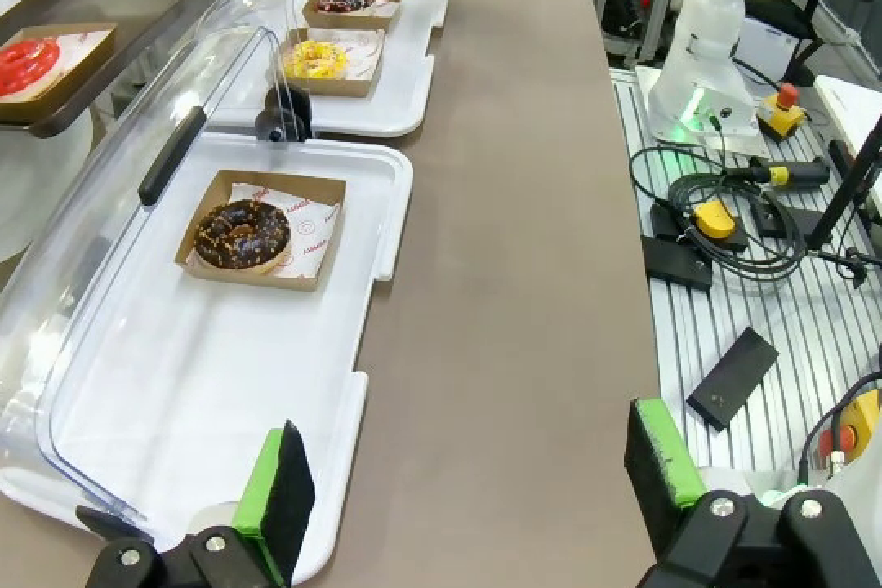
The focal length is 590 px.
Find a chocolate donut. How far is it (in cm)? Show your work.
Position in the image: (245, 234)
Edge pixels: (197, 231), (290, 238)
Size in the image = sqrt((290 - 197)**2 + (238 - 231)**2) = 93 px
Real size ~ 9.1 cm
Depth = focal length * real size / size in the image = 590 * 9.1 / 93 = 57.7 cm
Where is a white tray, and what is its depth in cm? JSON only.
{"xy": [183, 368], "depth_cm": 48.4}
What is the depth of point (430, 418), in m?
0.468
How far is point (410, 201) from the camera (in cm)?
62.7
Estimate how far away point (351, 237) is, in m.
0.580
